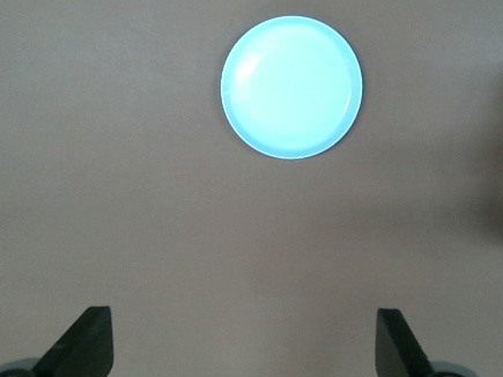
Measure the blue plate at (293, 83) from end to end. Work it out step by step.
Actual size ~ 18.6 cm
Opposite edges: (291, 16), (291, 159)
Size in the image = 159 - 16 = 143 px
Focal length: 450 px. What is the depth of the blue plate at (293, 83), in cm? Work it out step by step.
Distance = focal length * actual size / size in the image = 450 * 18.6 / 143 = 58.5 cm
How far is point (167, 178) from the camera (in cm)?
63.4
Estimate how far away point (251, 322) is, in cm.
66.0
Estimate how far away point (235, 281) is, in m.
0.65
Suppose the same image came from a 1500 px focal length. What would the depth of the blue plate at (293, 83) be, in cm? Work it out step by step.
Distance = focal length * actual size / size in the image = 1500 * 18.6 / 143 = 195.1 cm
